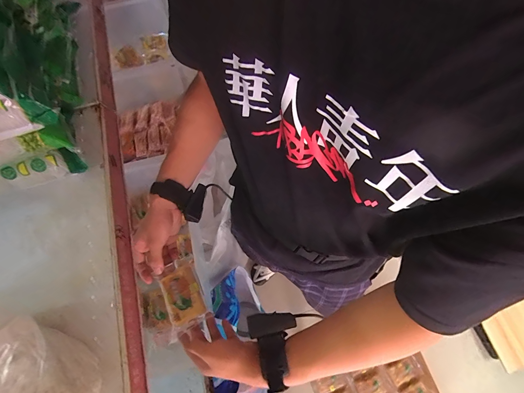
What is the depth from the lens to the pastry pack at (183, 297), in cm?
48.6
